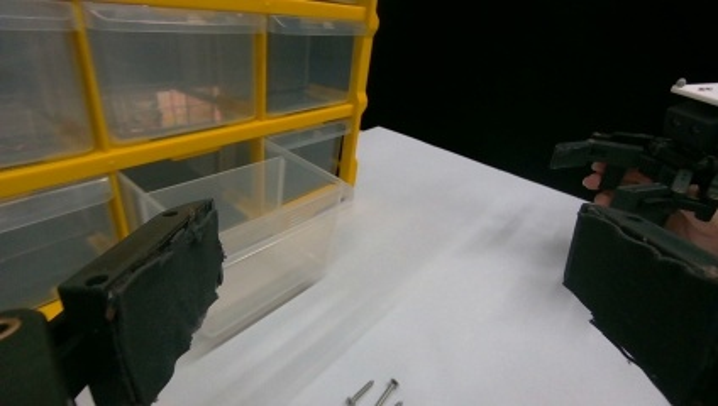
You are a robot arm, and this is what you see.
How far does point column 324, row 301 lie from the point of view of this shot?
30.4 cm
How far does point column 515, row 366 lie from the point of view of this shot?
27.4 cm
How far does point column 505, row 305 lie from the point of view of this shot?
33.0 cm
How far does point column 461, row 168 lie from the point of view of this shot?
59.6 cm
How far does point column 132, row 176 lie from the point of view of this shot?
25.1 cm
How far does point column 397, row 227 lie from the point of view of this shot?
41.8 cm
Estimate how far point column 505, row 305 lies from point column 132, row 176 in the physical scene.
31.8 cm
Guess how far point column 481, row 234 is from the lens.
42.8 cm
